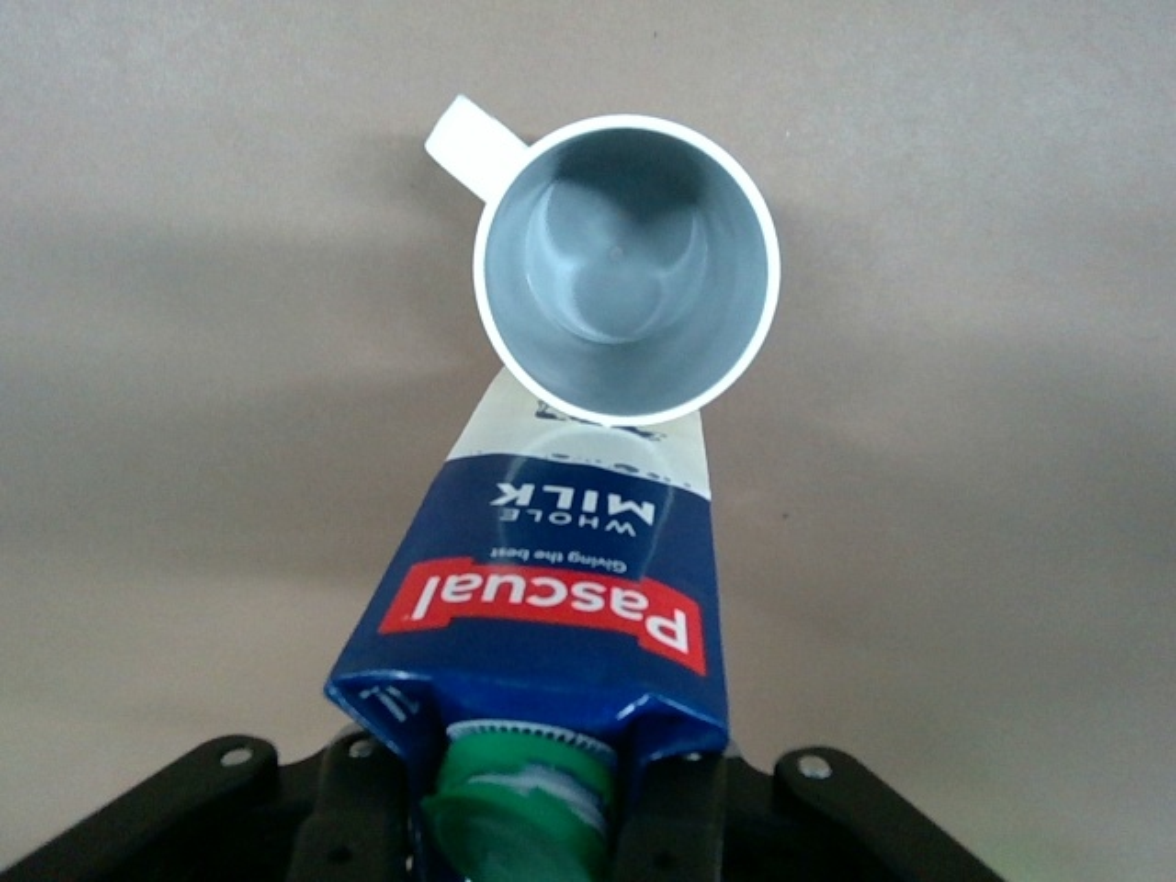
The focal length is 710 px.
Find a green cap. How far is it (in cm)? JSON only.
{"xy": [520, 807], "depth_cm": 10.4}
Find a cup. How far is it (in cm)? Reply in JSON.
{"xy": [627, 248], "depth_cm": 26.6}
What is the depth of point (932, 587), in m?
0.334
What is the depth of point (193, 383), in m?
0.300
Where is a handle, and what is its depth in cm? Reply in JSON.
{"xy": [471, 146], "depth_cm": 25.0}
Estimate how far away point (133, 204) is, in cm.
27.5
